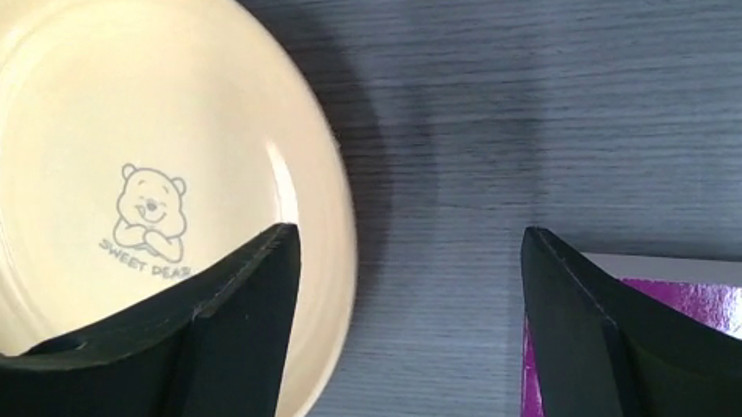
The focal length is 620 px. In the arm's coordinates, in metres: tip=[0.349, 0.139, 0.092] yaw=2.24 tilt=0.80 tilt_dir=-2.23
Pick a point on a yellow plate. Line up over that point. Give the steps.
Yellow plate: pixel (115, 124)
Going straight down, the gripper lands at: (460, 195)
Gap right in the picture ≈ -0.133 m
Gap up in the picture ≈ 0.024 m
Picture right, in the arm's axes = (cos(yaw), sin(yaw)) = (cos(2.24), sin(2.24)) = (-0.620, 0.784)
Picture up, in the arm's axes = (-sin(yaw), cos(yaw)) = (-0.784, -0.620)
Move = gap right × picture right + gap up × picture up = -0.133 × (-0.620, 0.784) + 0.024 × (-0.784, -0.620) = (0.064, -0.119) m
New position = tip + move = (0.349, 0.139) + (0.064, -0.119) = (0.413, 0.020) m
Distance to move = √(0.064² + (-0.119)²) = 0.135 m
Lined up already (within 0.02 m)? 0.135 ≥ 0.02, so no
